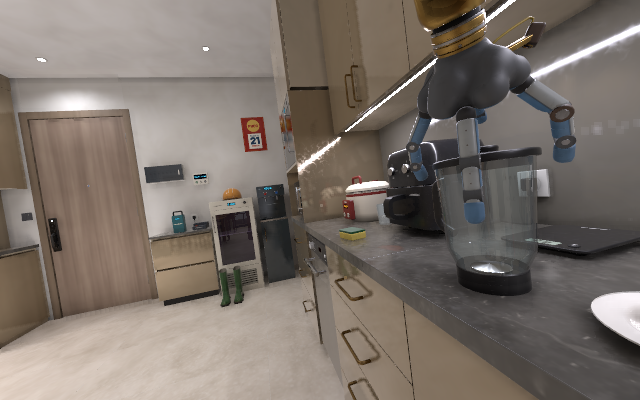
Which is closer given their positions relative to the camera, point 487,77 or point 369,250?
point 487,77

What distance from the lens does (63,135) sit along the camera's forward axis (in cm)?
267.4

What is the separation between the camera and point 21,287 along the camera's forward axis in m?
2.380

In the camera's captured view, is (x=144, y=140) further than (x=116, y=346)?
Yes

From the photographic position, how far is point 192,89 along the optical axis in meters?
2.993

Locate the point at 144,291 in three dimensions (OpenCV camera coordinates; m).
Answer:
(-2.168, 1.130, 2.883)

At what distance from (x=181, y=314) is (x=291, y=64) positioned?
253.8 cm

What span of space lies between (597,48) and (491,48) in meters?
0.595

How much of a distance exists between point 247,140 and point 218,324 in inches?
86.57

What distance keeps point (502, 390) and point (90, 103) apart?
4.034 metres

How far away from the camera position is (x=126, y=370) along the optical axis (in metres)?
1.629

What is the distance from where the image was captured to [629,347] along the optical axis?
0.232m

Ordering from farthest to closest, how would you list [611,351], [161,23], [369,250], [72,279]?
[72,279]
[161,23]
[369,250]
[611,351]

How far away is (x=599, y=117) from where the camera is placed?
58.4cm

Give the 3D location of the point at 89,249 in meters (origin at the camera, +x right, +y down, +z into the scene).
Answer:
(-2.709, 0.582, 2.742)

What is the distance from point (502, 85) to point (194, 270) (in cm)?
305.6

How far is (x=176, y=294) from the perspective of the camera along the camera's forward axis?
2.625 m

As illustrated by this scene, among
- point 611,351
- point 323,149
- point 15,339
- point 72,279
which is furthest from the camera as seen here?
point 72,279

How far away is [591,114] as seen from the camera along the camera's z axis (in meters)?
0.597

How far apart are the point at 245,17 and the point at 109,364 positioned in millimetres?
3032

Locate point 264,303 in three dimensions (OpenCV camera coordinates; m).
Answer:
(-0.569, 1.061, 2.392)

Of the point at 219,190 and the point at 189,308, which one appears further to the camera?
the point at 219,190

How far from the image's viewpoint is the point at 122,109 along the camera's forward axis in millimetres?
2798
